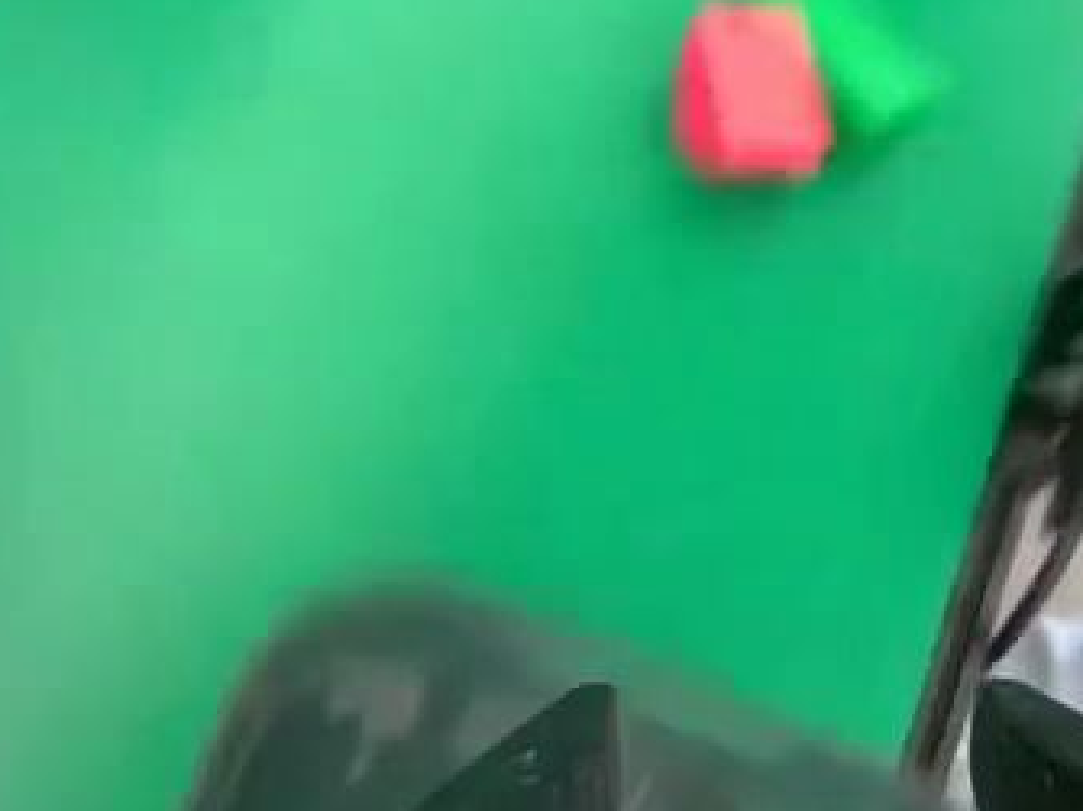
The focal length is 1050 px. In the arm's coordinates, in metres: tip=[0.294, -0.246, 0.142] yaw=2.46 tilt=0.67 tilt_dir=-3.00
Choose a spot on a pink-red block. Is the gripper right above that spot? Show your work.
Pink-red block: at (751, 88)
Going straight down, the gripper lands at: (437, 711)
Offset right in the image: about 0.067 m
Offset up in the image: about 0.152 m
Image right, in the arm's axes = (cos(yaw), sin(yaw)) = (cos(2.46), sin(2.46)) = (-0.777, 0.630)
Image up, in the arm's axes = (-sin(yaw), cos(yaw)) = (-0.630, -0.777)
Move = offset right * image right + offset up * image up = 0.067 * (-0.777, 0.630) + 0.152 * (-0.630, -0.777) = (-0.148, -0.076) m
Goal = tip + move = (0.294, -0.246) + (-0.148, -0.076) = (0.146, -0.322) m
Length of the move = sqrt((-0.148)^2 + (-0.076)^2) = 0.166 m
Lined up (within 0.02 m)? 0.166 >= 0.02, so no
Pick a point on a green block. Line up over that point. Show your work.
Green block: at (887, 79)
Going straight down, the gripper lands at: (437, 711)
Offset right in the image: about 0.104 m
Offset up in the image: about 0.162 m
Image right, in the arm's axes = (cos(yaw), sin(yaw)) = (cos(2.46), sin(2.46)) = (-0.777, 0.630)
Image up, in the arm's axes = (-sin(yaw), cos(yaw)) = (-0.630, -0.777)
Move = offset right * image right + offset up * image up = 0.104 * (-0.777, 0.630) + 0.162 * (-0.630, -0.777) = (-0.183, -0.060) m
Goal = tip + move = (0.294, -0.246) + (-0.183, -0.060) = (0.111, -0.306) m
Length of the move = sqrt((-0.183)^2 + (-0.060)^2) = 0.193 m
Already lined up (within 0.02 m)? 0.193 >= 0.02, so no
